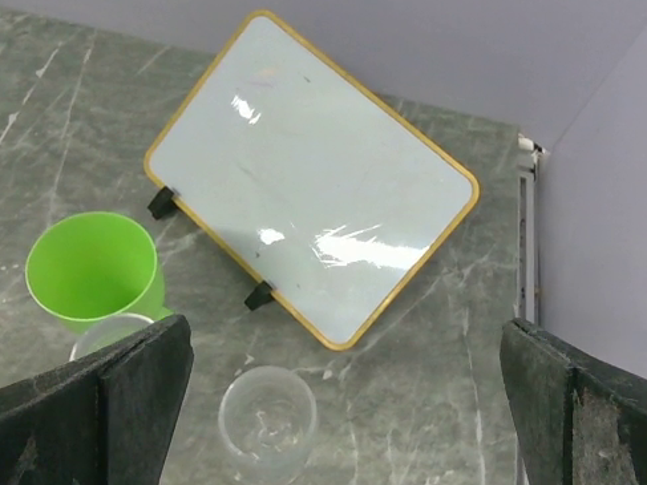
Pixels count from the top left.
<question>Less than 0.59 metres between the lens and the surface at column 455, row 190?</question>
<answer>yes</answer>
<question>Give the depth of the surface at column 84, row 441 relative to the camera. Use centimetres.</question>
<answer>9.1 centimetres from the camera.</answer>
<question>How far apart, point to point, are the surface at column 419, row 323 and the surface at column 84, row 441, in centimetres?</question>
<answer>It's about 47.7 centimetres.</answer>
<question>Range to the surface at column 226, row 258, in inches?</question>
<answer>Maybe 22.1 inches.</answer>
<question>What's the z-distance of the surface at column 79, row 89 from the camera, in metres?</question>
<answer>0.650 metres or so.</answer>
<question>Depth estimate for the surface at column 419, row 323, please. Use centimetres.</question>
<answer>About 54.3 centimetres.</answer>
